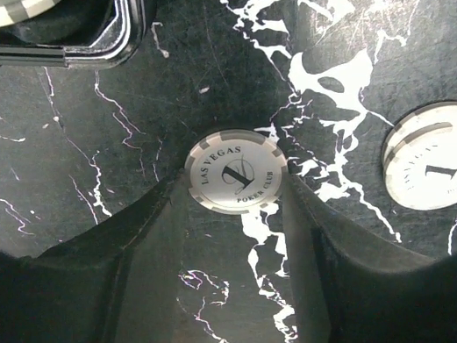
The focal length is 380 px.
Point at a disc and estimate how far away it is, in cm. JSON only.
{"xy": [237, 163], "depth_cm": 14.1}
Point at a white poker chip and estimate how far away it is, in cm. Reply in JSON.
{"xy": [456, 112], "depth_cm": 13.1}
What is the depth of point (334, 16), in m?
0.115
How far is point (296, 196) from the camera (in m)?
0.116
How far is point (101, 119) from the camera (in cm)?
13.5
